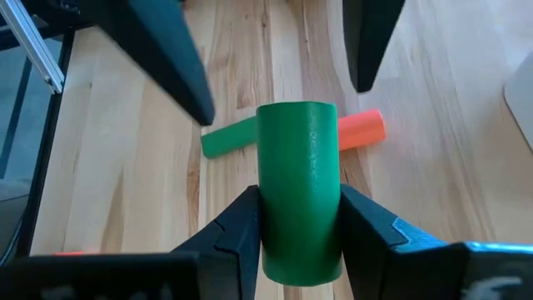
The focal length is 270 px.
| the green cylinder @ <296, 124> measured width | 3 cm |
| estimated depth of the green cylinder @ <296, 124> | 9 cm |
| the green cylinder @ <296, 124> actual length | 6 cm |
